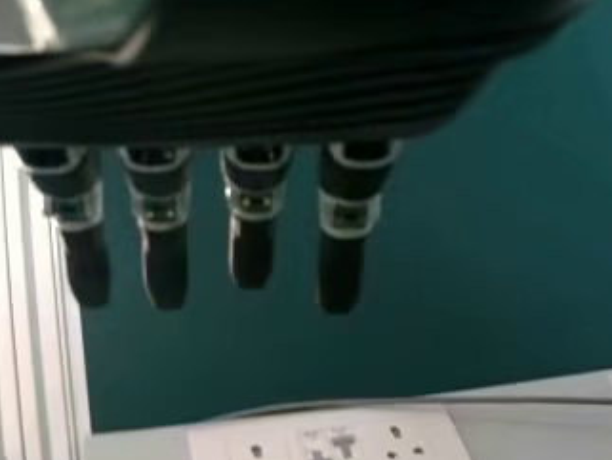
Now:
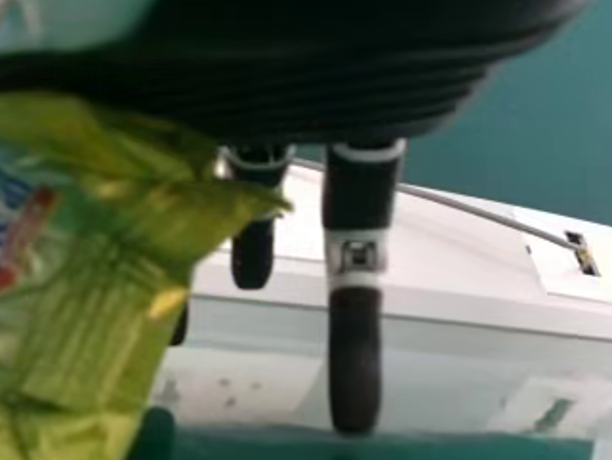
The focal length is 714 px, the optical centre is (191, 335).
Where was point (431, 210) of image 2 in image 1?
[539, 409]
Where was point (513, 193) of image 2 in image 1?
[601, 357]
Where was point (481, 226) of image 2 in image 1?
[584, 409]
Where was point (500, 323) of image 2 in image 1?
out of view
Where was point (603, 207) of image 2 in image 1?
out of view
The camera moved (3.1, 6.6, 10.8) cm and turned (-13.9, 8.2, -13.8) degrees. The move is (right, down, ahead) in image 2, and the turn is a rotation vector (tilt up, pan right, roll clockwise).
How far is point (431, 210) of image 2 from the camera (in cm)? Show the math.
Same point in image 1: (539, 409)
Lens distortion: too large to triangulate
Depth ~ 49.9 cm
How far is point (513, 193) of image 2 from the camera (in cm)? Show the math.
Same point in image 1: (601, 357)
Lens distortion: too large to triangulate
Depth ~ 55.9 cm
